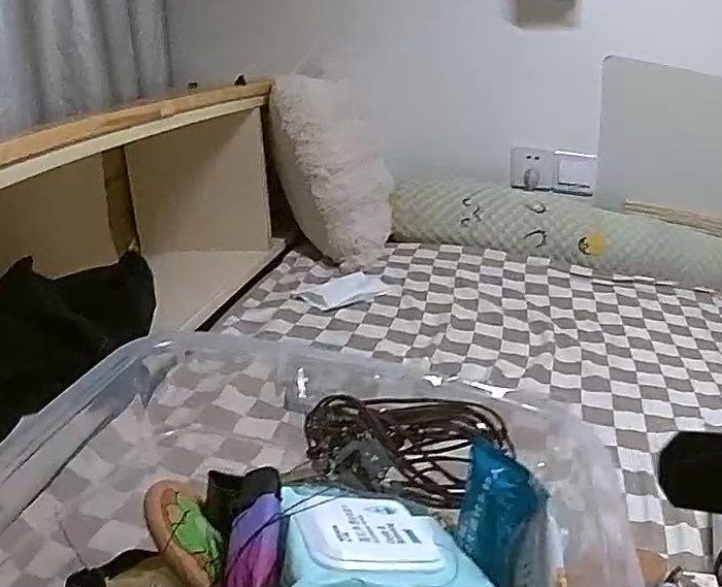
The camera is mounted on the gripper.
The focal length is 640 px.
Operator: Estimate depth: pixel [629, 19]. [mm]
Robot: About 1087 millimeters from the camera.
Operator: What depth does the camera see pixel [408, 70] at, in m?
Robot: Maybe 1.226 meters.
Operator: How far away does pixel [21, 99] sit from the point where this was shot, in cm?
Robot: Approximately 84.1 centimeters.
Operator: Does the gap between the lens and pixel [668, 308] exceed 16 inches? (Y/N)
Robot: Y
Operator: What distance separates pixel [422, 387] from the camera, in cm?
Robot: Roughly 33.3 centimeters from the viewpoint.
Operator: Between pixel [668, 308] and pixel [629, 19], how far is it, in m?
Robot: Around 0.575 meters.
